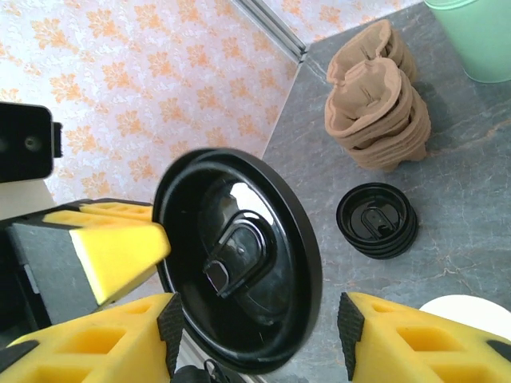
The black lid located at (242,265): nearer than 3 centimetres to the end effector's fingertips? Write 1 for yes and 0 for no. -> 0
